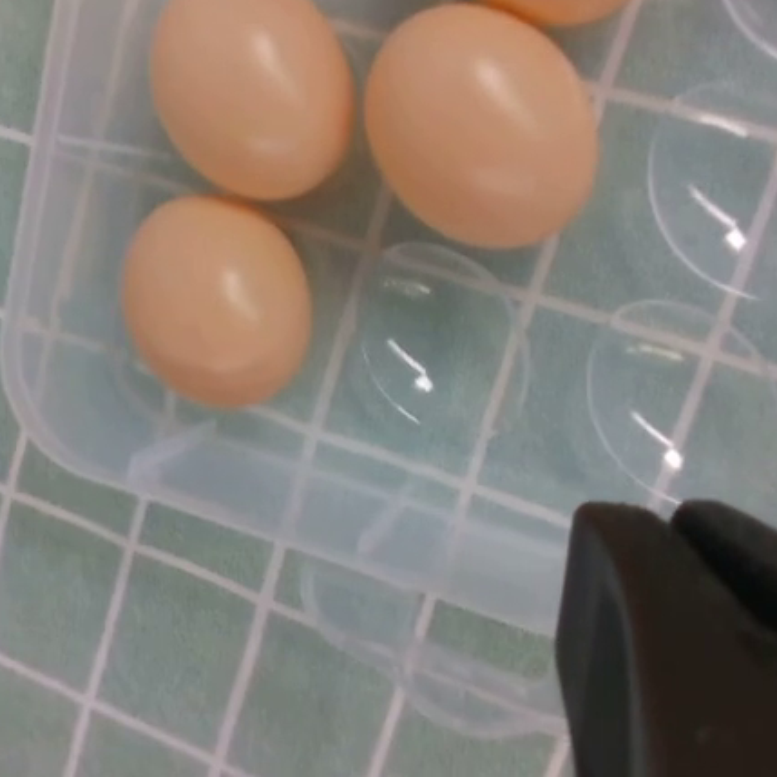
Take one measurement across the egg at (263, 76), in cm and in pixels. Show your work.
Real span ≈ 4.1 cm
Edge pixels: (169, 136), (335, 32)
Apparent span = sqrt((335 - 169)^2 + (136 - 32)^2) = 196 px
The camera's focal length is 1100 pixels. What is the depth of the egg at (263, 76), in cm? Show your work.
Distance = focal length * real span / apparent span = 1100 * 4.1 / 196 = 23.0 cm
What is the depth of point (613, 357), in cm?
24.9
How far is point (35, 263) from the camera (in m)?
0.286
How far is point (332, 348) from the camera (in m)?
0.262
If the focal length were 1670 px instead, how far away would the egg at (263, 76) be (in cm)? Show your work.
Distance = focal length * real span / apparent span = 1670 * 4.1 / 196 = 34.9 cm
